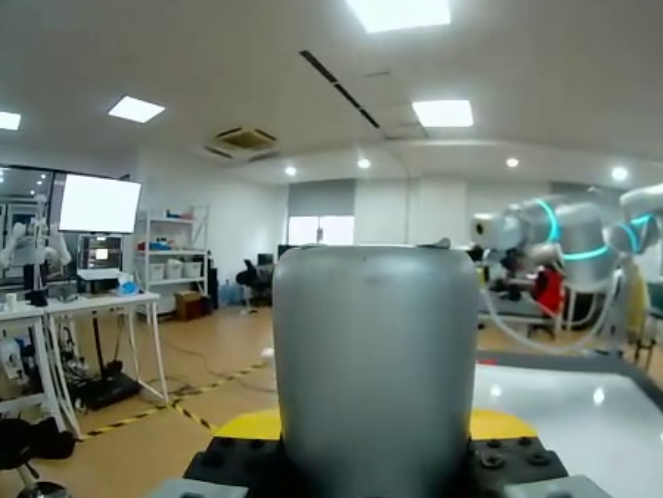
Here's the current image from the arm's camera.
The distance between the lens and point x=260, y=326 is 4.1 m.
When point x=195, y=109 and point x=392, y=40 are compared by camera distance, the farther is point x=195, y=109.
Comparing how far point x=578, y=89 and point x=354, y=324 are from the camera, the nearer is point x=354, y=324.
Ranking point x=349, y=318 and point x=522, y=186 by depth, the farther comes out as point x=522, y=186.
